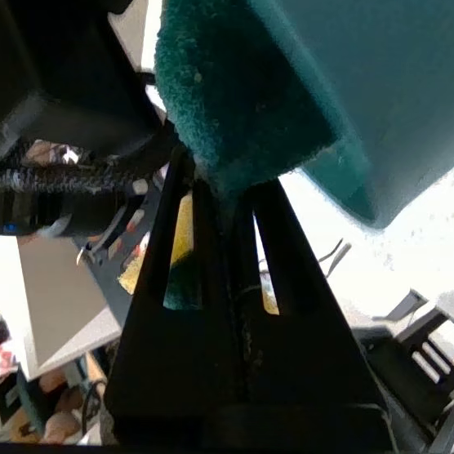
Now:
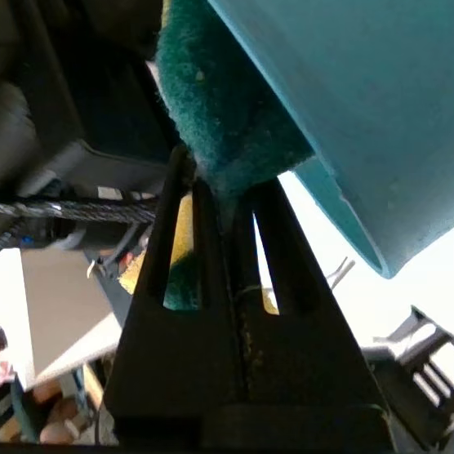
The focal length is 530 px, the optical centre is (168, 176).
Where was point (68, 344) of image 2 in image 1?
[71, 333]
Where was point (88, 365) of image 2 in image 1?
[91, 354]
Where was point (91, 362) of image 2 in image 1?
[93, 351]
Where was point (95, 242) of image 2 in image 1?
[83, 227]
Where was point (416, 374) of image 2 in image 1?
[414, 352]
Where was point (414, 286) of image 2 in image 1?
[397, 258]
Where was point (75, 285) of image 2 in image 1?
[75, 275]
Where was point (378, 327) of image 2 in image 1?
[377, 307]
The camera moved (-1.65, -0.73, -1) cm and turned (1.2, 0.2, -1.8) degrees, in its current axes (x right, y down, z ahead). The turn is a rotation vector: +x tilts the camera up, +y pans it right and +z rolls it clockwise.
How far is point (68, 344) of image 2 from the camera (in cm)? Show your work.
Match in image 1: (71, 333)
Lens distortion: small
Without the rotation = (71, 333) rotated by (-1.2, -0.2, 1.8) degrees = (63, 342)
Shift in x = 63 − 68 = -5 px, too small to triangulate
Depth ≈ 175.4 cm
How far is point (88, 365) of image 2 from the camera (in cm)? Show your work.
Match in image 1: (91, 354)
Lens distortion: small
Without the rotation = (91, 354) rotated by (-1.2, -0.2, 1.8) degrees = (83, 364)
Shift in x = 83 − 88 = -5 px, too small to triangulate
Depth ≈ 191.0 cm
